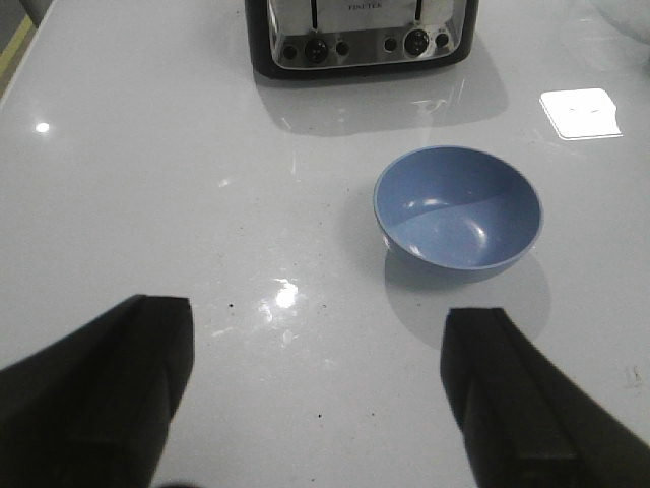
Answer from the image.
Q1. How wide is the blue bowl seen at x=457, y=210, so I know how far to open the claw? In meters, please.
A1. 0.132 meters

